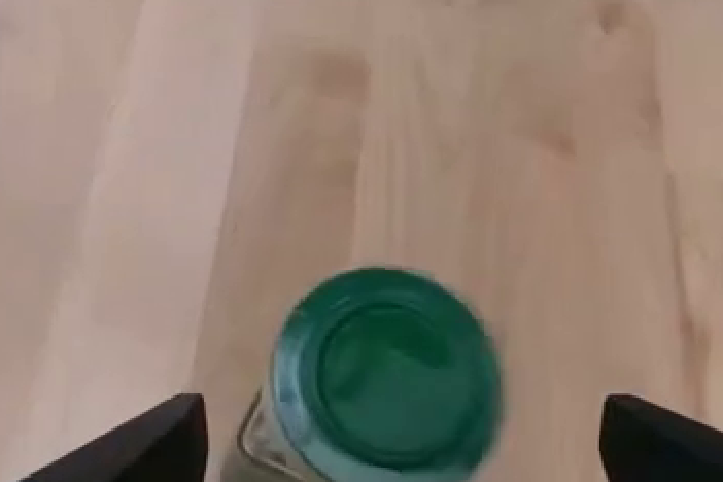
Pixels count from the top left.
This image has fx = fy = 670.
Q: What's the lateral misalignment of the green-lidded jar relative to the jaws? Answer in a sentence.
A: The arm's lateral step to align the jaws with the green-lidded jar is 0.006 meters left.
Q: The green-lidded jar: how far in front of the fingers, along the direction the hand points? Answer in a sentence.
A: Depth-wise, along the approach, the green-lidded jar lies in front of the fingers by 0.006 meters.
Q: up or down, tool frame, gripper line to the green-lidded jar, how far
Answer in a sentence.
A: The up/down move of the end effector in its own frame that lines it up with the green-lidded jar is 0.004 meters down.
